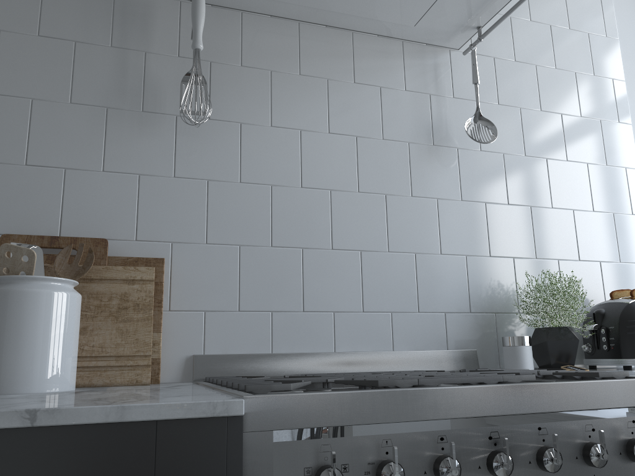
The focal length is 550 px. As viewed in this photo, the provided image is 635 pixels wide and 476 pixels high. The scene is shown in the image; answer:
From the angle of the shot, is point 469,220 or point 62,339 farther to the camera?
point 469,220

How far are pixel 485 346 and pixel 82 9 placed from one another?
141cm

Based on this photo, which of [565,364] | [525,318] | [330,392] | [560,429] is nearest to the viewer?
[330,392]

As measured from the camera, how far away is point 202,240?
4.49 ft

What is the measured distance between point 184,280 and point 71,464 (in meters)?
0.71

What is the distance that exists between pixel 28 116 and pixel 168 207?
1.26 feet

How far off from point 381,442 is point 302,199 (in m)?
0.81

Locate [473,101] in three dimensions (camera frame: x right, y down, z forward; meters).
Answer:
(0.49, -0.43, 1.74)

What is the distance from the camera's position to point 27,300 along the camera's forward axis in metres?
0.97

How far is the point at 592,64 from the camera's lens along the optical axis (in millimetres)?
1947

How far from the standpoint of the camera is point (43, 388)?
961mm

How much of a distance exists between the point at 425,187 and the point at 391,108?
0.26 meters

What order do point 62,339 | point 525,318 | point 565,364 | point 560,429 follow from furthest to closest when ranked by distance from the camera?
point 525,318, point 565,364, point 62,339, point 560,429

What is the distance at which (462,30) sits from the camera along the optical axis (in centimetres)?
166

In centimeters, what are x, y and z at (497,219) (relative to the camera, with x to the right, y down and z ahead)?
(55, -6, 167)

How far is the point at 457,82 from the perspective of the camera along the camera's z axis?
5.69ft

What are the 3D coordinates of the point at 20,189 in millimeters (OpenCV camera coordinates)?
(-681, -110, 1259)

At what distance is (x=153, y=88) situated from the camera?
1410mm

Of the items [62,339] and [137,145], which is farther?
[137,145]

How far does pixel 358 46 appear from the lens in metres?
1.64

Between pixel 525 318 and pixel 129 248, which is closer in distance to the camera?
pixel 129 248

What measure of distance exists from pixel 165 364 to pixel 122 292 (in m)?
0.20

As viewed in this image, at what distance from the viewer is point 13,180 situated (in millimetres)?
1258
